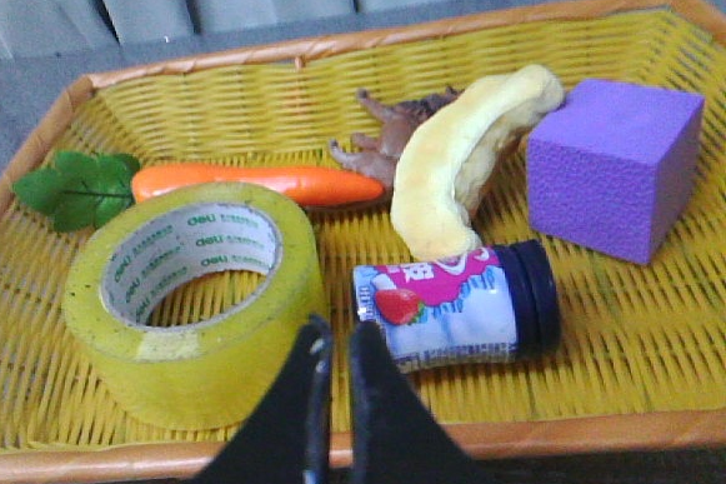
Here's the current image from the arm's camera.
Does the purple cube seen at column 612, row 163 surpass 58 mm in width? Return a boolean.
True
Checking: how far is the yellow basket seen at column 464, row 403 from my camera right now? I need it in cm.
About 25.3 cm
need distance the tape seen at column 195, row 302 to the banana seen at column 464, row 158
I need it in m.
About 0.158 m
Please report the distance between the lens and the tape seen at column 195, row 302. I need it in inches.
About 12.7 in
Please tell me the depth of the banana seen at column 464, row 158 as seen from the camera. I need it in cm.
About 31.0 cm
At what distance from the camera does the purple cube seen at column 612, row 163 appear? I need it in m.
About 0.267 m
